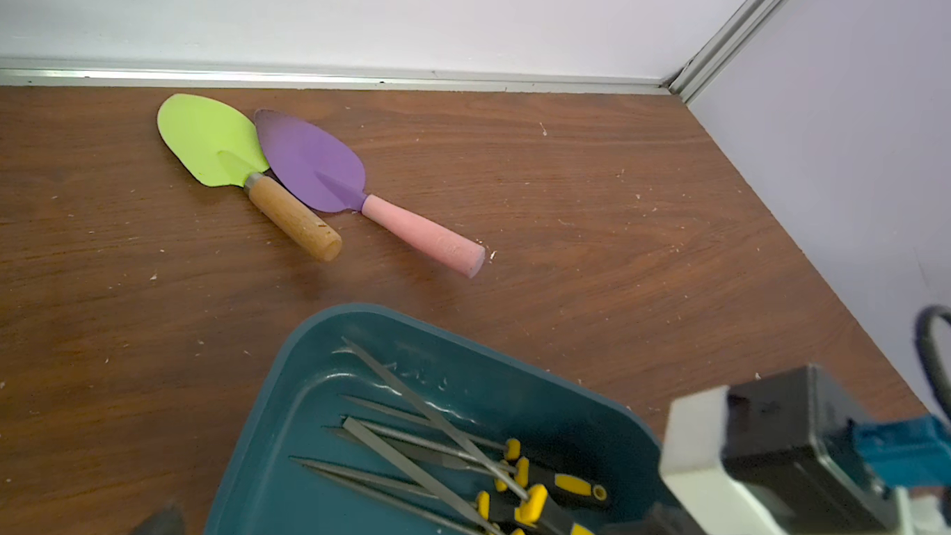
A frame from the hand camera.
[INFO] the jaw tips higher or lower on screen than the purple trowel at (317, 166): lower
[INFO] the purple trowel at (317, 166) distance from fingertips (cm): 32.1
